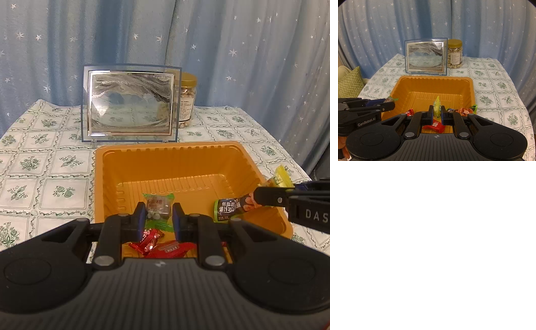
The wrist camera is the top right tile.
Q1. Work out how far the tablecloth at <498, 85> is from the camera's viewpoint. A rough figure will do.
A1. Around 14 inches.

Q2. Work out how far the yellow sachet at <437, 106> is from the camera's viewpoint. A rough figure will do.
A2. Around 5 inches.

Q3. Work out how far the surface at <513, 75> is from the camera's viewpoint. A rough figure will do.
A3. Around 25 inches.

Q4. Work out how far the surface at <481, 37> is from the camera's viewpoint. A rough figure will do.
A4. Around 20 inches.

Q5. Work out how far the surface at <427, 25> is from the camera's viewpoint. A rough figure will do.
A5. Around 22 inches.

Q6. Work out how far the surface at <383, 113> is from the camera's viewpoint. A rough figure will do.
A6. Around 9 inches.

